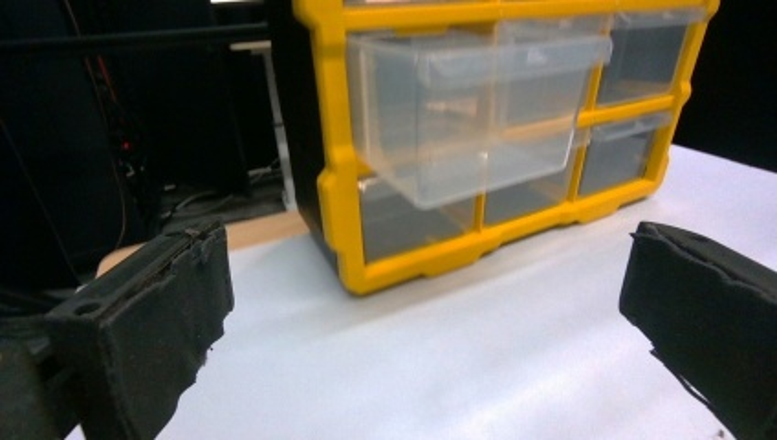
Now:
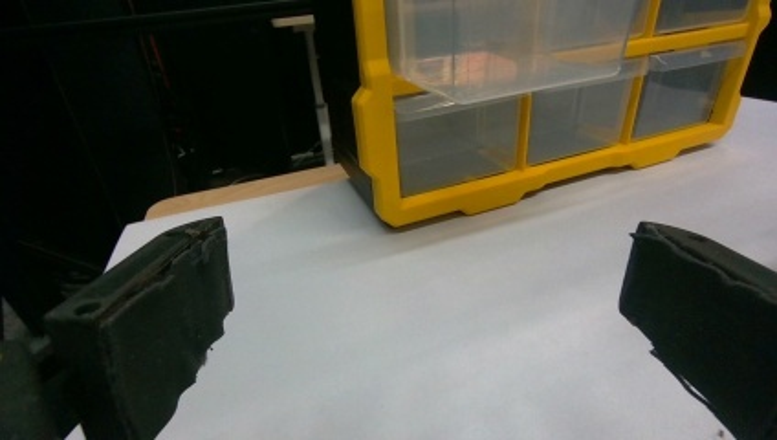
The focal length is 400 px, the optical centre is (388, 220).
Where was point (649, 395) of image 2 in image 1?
out of view
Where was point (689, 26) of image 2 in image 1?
[625, 99]
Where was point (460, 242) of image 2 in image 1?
[423, 309]
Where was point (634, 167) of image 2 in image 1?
[581, 222]
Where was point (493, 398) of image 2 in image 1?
out of view
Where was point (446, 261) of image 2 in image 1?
[409, 331]
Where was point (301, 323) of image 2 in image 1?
[270, 408]
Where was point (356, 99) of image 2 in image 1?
[321, 181]
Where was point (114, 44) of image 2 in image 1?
[55, 61]
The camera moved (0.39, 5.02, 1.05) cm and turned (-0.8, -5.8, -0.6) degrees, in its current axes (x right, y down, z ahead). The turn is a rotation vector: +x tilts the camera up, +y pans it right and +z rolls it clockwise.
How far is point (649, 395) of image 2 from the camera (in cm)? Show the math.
Same point in image 1: out of view, so can't triangulate
Depth by eye ≈ 18.7 cm
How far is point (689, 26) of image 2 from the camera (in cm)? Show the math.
Same point in image 1: (625, 99)
Lens distortion: small
Corrected for the turn = (625, 99) rotated by (0.8, 5.8, 0.6) degrees = (686, 87)
Disparity in y = 87 - 26 = 61 px
Pixels from centre = 87 - 220 = -133 px
Depth = (focal length * move down - pixels from centre * move ahead) / disparity = (400 * 5.02 - (-133) * 1.05) / 61 = (2008 - (-139.65)) / 61 = 2147.65 / 61 = 35.2 cm
